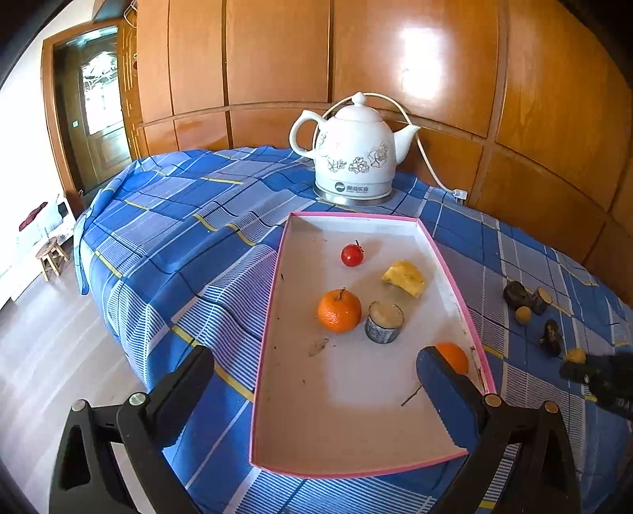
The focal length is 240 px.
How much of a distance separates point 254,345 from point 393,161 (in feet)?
1.165

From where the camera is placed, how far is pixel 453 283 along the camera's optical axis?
0.227 metres

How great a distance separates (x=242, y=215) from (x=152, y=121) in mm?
1093

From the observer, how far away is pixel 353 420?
0.159 metres

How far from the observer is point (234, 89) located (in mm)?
563

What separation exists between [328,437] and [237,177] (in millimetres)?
529

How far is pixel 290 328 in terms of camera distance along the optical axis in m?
0.220

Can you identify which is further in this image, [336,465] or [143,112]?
[143,112]

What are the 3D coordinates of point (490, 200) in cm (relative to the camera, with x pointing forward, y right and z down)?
(42.6, 39.9, -17.1)

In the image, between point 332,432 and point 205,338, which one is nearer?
point 332,432

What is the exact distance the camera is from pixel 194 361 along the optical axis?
87 mm

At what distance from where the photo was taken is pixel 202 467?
12.9 cm

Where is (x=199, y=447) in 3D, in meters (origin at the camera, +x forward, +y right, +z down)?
(0.139, -0.090, 0.135)

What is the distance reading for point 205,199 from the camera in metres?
0.433

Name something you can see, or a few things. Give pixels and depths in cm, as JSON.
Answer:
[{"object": "pink-rimmed white tray", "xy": [273, 300], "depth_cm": 21.7}, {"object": "white kettle", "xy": [352, 158], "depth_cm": 34.8}, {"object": "red cherry tomato", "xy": [351, 254], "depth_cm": 27.1}]

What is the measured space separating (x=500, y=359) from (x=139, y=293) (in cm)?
42.1

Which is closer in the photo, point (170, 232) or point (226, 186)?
point (170, 232)

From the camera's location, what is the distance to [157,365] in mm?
186
